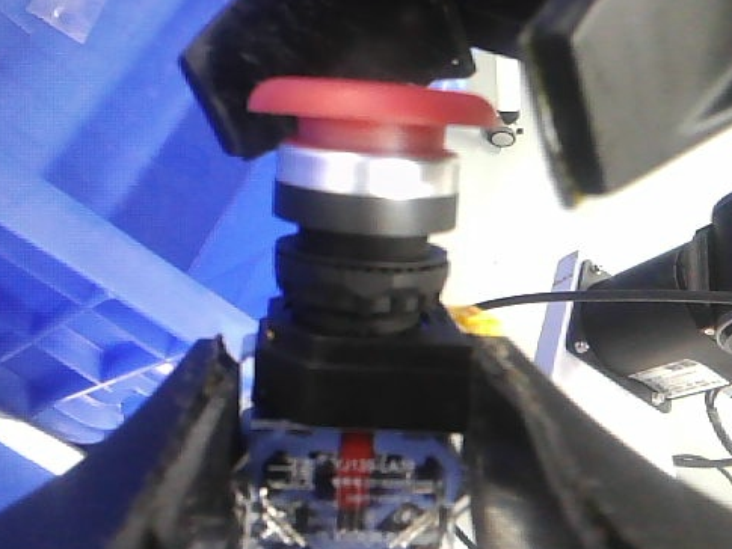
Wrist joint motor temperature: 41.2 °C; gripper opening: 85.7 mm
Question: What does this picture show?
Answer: A robot gripper holds a push-button switch with a red mushroom-shaped top, with a blue container and a pale surface behind it.

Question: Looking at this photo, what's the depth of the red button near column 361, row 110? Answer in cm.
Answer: 9.5cm

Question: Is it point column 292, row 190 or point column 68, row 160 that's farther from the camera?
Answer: point column 68, row 160

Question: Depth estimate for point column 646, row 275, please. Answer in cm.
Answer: 49.4cm

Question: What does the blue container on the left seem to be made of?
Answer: Blue plastic

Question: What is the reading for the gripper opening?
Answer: The gripper opening reads 85.7 mm.

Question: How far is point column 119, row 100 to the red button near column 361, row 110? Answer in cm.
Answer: 31.1cm

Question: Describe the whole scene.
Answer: In the foreground, dark gripper fingers hold an upright switch with a red cap, a silvery ring and a black body. Behind it on the left is a bright blue container with a ribbed or divided structure. On the right, a black motor-like device with a white label and a black cable sits against a bright, pale surface.

